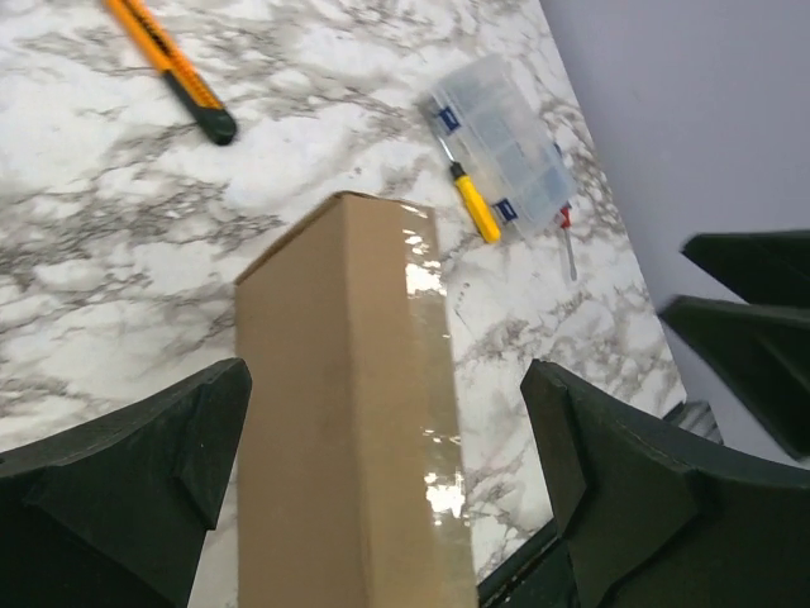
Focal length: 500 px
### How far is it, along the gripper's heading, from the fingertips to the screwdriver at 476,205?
37.1 centimetres or so.

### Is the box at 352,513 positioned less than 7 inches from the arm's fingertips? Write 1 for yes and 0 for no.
1

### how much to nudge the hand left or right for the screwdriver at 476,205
Close to 8.3 centimetres to the right.

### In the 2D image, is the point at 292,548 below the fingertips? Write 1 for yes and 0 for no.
1.

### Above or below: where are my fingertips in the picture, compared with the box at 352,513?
The fingertips appear above the box at 352,513 in the picture.

